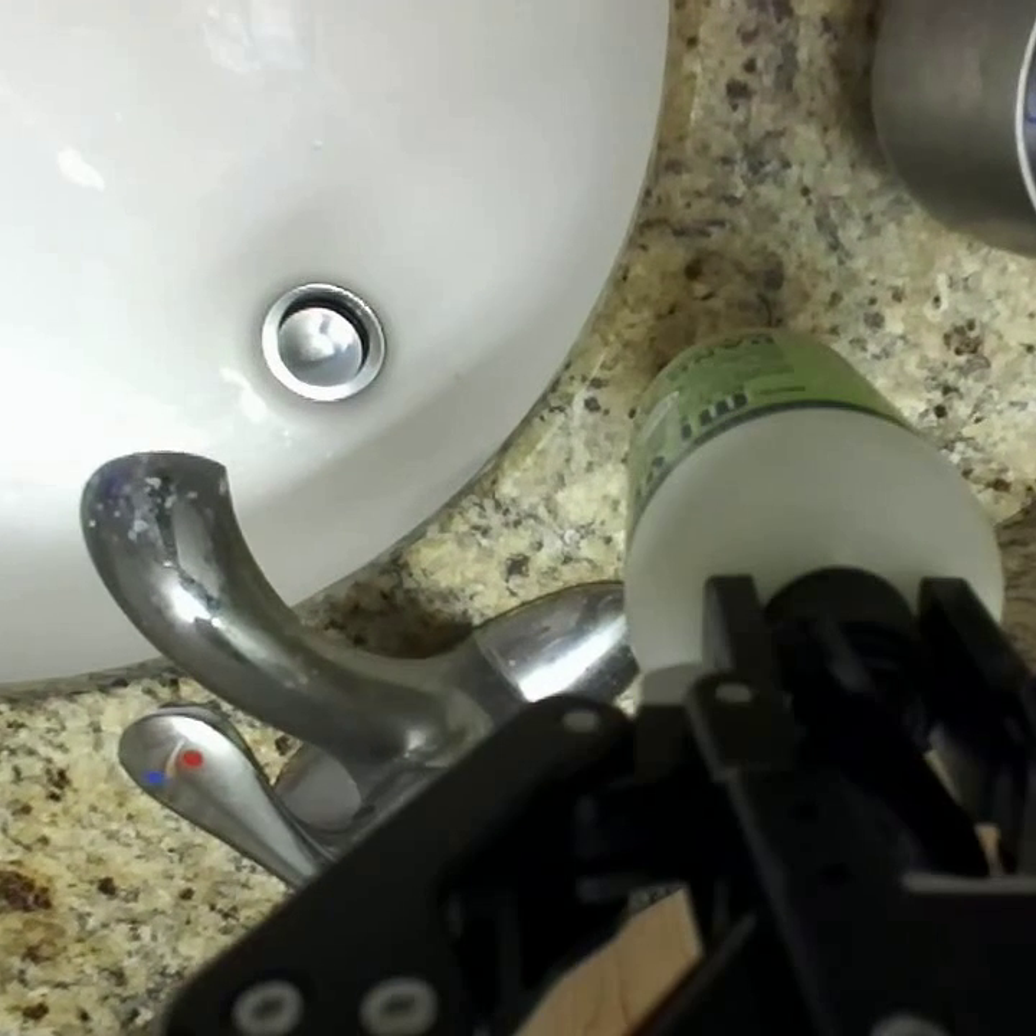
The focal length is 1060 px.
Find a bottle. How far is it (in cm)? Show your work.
Pixel: (793, 484)
Edge pixels: (629, 513), (949, 462)
Size in pixels = √((949 − 629)² + (513 − 462)²) = 324 px
Real size ≈ 6.3 cm
Distance from the camera = focal length × real size / size in pixels = 1060 × 6.3 / 324 = 20.6 cm
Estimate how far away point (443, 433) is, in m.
0.34
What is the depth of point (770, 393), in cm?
21.5
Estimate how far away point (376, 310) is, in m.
0.32
